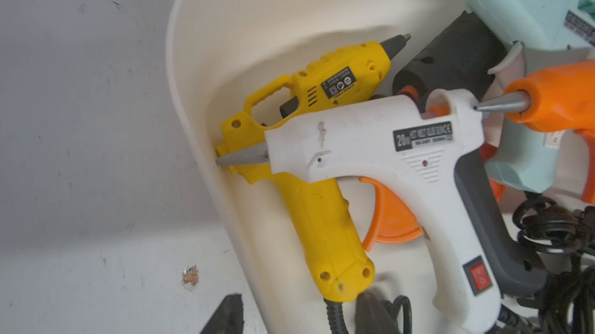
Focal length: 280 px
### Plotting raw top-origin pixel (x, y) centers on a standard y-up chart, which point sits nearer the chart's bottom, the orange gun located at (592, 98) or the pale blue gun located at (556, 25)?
The pale blue gun.

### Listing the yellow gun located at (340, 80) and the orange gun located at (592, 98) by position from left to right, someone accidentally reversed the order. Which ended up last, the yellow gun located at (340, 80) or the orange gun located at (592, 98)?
The yellow gun.

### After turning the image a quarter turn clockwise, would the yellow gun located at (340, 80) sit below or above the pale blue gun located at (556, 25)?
Above.

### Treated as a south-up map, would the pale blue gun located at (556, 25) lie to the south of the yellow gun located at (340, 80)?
Yes.

